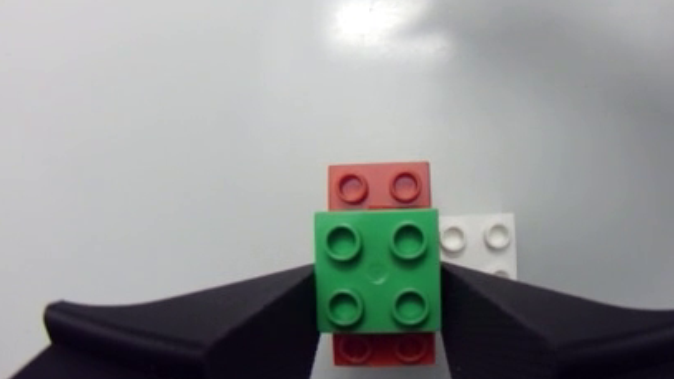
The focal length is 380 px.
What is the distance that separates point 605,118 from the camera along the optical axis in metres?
0.137

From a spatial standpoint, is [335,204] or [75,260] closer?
[335,204]

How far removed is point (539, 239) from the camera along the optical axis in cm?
13.8

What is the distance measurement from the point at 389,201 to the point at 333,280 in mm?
28

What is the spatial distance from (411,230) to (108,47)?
8.28 inches

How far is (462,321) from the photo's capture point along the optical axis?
0.076 meters

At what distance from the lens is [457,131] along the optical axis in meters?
0.149

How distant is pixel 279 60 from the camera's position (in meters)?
0.166

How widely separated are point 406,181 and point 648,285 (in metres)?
0.131

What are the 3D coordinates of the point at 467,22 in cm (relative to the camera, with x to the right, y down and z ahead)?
(5.9, -7.7, 15.3)

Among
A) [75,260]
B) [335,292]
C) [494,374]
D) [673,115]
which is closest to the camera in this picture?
[494,374]

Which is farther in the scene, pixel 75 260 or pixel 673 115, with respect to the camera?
pixel 75 260

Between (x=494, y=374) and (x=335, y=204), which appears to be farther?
(x=335, y=204)

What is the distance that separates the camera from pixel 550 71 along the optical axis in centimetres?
14.4

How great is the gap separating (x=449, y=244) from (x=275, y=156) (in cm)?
8.2

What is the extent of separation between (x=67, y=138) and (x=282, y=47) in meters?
0.147

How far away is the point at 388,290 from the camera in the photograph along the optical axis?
0.094 meters

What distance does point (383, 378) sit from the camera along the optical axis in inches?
5.61

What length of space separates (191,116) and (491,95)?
5.47 inches

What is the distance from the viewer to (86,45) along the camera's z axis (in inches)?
7.63

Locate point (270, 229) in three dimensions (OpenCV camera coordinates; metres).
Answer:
(-0.028, 0.017, 0.158)

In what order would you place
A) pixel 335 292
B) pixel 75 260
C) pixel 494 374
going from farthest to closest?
pixel 75 260 > pixel 335 292 > pixel 494 374

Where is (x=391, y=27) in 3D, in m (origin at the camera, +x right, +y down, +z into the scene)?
(0.024, -0.074, 0.159)
